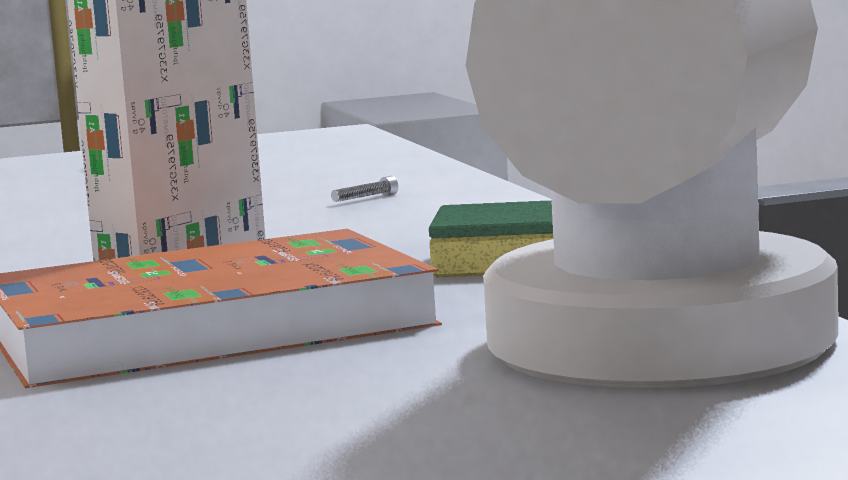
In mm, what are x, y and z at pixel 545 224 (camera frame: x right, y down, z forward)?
(59, -7, 832)

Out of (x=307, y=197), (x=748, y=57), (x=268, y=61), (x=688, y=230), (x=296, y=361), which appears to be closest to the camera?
(x=748, y=57)

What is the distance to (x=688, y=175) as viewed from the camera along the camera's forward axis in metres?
0.61

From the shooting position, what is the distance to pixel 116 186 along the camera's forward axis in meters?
0.83

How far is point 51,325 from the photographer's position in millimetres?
684

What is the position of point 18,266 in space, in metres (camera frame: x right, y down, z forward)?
(-0.222, 0.014, 0.943)

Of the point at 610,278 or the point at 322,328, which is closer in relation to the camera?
the point at 610,278

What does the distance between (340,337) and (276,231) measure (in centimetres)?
27.8

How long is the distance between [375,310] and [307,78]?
3.93m

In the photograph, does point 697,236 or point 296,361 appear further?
point 296,361

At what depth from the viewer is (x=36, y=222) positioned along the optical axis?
108.7cm

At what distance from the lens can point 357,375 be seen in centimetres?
67.2

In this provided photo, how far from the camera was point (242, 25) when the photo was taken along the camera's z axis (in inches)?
34.33

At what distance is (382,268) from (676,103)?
0.612 feet

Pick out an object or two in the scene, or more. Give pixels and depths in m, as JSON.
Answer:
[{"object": "book", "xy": [207, 304], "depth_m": 0.708}]

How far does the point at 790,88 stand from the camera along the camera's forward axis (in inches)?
26.61

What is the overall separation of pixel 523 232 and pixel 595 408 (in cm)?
23.5

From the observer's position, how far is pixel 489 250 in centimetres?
83.8
